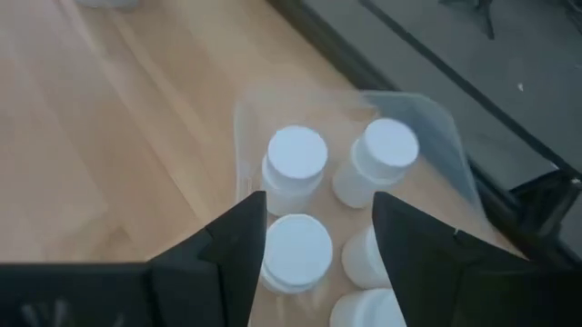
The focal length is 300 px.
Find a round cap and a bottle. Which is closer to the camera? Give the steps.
Round cap: pixel (297, 246), depth: about 14.9 cm
Bottle: pixel (385, 149), depth: about 17.8 cm
Compare the depths: 14.9 < 17.8
Closer to the camera: round cap
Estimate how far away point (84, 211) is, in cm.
20.9
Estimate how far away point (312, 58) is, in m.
0.307
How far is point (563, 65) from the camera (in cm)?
181.0
